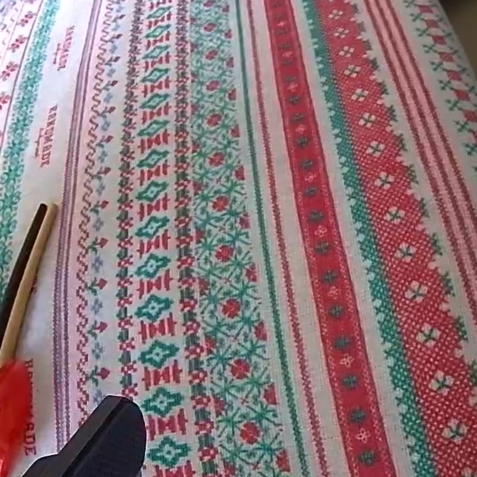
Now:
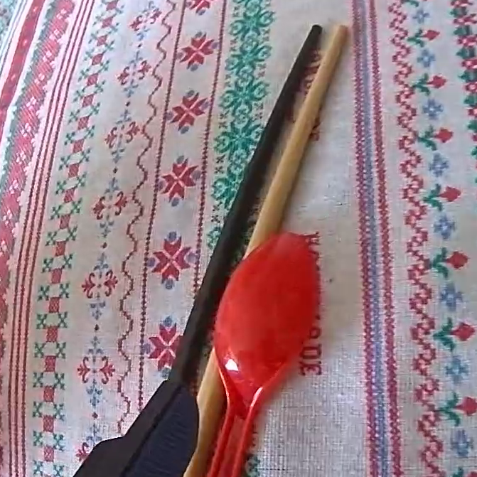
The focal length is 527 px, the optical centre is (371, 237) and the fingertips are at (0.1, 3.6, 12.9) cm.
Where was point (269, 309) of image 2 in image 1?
[7, 411]
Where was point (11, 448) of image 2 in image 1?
out of view
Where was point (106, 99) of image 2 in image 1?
out of view
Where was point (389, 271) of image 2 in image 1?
[68, 383]
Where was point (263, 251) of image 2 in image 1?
[4, 371]
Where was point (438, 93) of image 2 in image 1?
[101, 251]
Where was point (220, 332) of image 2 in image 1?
out of view
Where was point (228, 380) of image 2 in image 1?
out of view
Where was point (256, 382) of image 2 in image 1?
[2, 461]
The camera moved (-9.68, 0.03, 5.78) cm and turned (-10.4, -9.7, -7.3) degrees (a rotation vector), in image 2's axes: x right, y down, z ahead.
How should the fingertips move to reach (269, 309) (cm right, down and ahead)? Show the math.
Same point in image 1: (7, 411)
Lens distortion: too large to triangulate
Estimated depth ≈ 14.0 cm
Right of the camera = (x − centre x) × depth / focal length = (269 − 371) × 14.0 / 527 = -2.7 cm
Down from the camera = (y − centre y) × depth / focal length = (309 − 237) × 14.0 / 527 = 1.9 cm
Offset = (right, down, depth) − fingertips = (-2.7, 1.9, 14.0) − (0.1, 3.6, 12.9) = (-2.8, -1.7, 1.1) cm
Would closing now pinch that exact spot? maybe
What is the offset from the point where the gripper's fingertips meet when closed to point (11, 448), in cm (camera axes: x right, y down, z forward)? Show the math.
Same point in image 1: out of view, so can't triangulate
Estimated depth ≈ 16.0 cm
Right of the camera ≈ -14.3 cm
Down from the camera ≈ 8.4 cm
Offset = (right, down, depth) − fingertips = (-14.3, 8.4, 16.0) − (0.1, 3.6, 12.9) = (-14.4, 4.8, 3.1) cm
Would closing now pinch that exact spot? no
